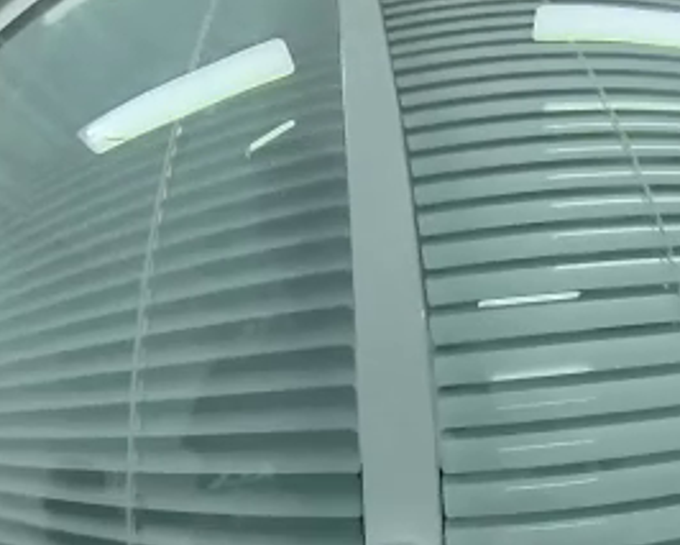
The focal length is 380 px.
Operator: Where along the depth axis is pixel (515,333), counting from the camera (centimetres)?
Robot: approx. 18.1 cm
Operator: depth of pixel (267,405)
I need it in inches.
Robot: approx. 8.3 in
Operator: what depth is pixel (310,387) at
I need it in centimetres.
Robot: approx. 20.8 cm
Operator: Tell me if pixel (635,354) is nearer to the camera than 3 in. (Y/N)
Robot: N
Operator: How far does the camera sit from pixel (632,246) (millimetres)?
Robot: approx. 182 mm
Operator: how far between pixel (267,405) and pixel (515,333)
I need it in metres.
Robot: approx. 0.141 m
